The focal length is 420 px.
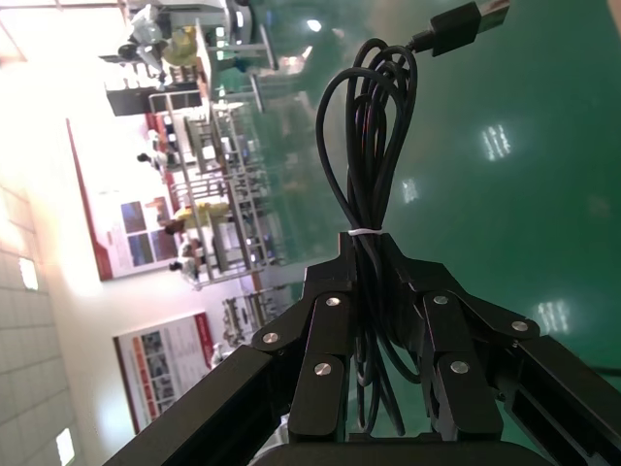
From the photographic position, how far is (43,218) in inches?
210.84

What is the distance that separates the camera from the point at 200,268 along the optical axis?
447.0 cm

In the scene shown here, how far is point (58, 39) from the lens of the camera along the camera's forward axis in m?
5.286

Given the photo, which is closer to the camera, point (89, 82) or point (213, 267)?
point (213, 267)

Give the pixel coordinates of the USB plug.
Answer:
[460, 19]

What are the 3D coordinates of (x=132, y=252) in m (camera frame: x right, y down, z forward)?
(-2.204, 0.249, 5.398)

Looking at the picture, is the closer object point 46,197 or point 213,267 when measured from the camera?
point 213,267

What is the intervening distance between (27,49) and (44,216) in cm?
198.6

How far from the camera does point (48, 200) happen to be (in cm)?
535.4

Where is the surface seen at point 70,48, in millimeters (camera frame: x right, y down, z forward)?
(-2898, -2239, 5311)

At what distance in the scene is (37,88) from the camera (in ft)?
17.369

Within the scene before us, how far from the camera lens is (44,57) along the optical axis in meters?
5.280

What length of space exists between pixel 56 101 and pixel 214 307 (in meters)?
3.152

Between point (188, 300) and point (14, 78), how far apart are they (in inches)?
132.08

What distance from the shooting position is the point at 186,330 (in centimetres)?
532.3

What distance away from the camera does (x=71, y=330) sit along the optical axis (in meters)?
5.380

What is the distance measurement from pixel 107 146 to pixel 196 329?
251.4 centimetres
